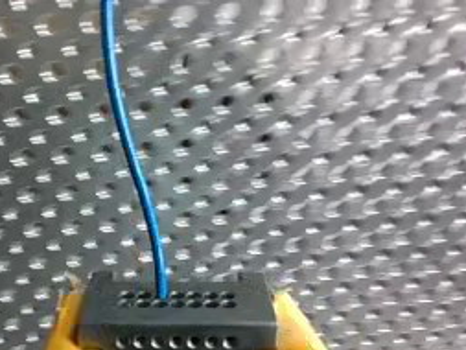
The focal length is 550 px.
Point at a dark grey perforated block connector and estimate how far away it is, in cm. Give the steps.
Pixel: (205, 326)
Edge pixels: (81, 320), (275, 320)
Apparent span = 275 - 81 = 194 px
Actual span: about 4.0 cm
Depth = focal length * actual span / apparent span = 550 * 4.0 / 194 = 11.3 cm
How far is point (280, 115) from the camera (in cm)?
27.1
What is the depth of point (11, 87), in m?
0.26
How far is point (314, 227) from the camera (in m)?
0.30
